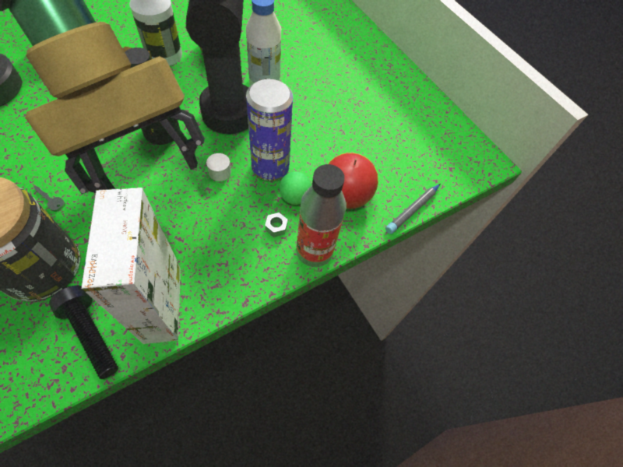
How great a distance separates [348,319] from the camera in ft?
4.775

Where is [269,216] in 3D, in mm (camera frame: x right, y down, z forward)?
(-53, -21, 518)

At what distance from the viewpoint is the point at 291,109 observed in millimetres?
469

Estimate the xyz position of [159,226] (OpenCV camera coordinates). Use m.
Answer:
(-0.149, -0.007, 0.397)

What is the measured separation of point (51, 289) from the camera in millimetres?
446

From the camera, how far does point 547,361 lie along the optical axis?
1439mm

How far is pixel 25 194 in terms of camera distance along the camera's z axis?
0.398m

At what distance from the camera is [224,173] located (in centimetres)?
54.6

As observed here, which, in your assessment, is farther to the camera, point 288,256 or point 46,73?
point 288,256

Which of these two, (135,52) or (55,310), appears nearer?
(55,310)

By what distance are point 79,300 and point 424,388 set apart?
1.205 m

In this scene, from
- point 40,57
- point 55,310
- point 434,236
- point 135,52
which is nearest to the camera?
point 40,57

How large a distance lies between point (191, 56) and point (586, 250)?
1718 mm

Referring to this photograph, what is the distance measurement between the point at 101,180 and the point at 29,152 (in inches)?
9.71

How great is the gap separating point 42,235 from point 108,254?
0.456ft

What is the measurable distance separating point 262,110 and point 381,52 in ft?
1.223

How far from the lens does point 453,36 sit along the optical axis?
61.5 centimetres

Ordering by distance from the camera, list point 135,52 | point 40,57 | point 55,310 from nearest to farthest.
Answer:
point 40,57
point 55,310
point 135,52

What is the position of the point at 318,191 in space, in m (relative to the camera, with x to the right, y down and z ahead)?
(0.007, -0.040, 0.382)

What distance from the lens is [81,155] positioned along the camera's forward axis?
377 millimetres

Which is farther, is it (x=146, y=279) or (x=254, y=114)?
(x=254, y=114)

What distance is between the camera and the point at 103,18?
0.703 m

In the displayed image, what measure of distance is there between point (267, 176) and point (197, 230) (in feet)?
0.386
